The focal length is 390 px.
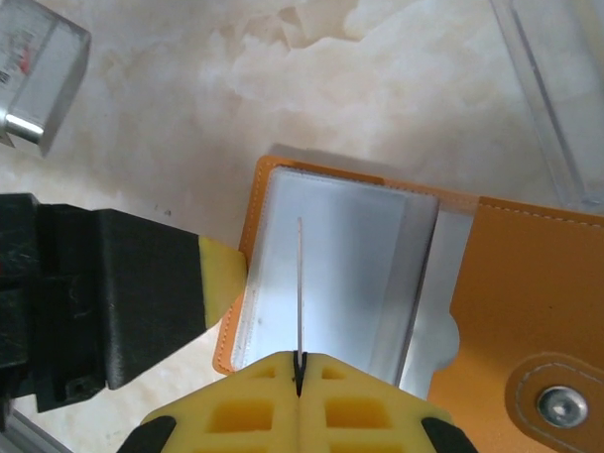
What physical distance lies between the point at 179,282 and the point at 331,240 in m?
0.06

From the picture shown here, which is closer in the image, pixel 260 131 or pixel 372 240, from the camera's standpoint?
pixel 372 240

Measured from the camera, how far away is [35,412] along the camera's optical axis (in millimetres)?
284

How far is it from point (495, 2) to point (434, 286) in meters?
0.11

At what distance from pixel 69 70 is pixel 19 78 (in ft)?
0.05

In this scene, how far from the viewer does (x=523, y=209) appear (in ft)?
0.39

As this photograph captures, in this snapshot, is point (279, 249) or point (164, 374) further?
point (164, 374)

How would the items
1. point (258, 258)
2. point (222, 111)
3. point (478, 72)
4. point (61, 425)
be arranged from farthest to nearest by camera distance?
1. point (61, 425)
2. point (222, 111)
3. point (258, 258)
4. point (478, 72)

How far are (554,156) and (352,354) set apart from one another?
10.2cm

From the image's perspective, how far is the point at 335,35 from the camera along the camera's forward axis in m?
0.17

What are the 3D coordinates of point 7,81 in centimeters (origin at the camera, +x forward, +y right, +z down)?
(12.0, -9.2, -4.5)

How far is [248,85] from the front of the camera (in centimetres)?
19.4

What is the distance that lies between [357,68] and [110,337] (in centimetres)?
14.1

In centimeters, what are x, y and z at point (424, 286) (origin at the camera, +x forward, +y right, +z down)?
(15.1, 4.7, 2.3)

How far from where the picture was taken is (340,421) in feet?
0.23

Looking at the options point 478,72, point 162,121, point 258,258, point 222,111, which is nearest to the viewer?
point 478,72

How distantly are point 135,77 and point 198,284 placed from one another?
157 mm

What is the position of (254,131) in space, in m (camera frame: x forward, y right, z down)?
(0.193, -0.024, -0.047)

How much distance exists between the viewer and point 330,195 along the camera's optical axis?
15.5 cm

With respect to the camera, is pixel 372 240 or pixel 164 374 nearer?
pixel 372 240

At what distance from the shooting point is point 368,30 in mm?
165

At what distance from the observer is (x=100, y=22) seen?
0.25 m

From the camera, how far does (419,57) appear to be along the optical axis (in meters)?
0.15
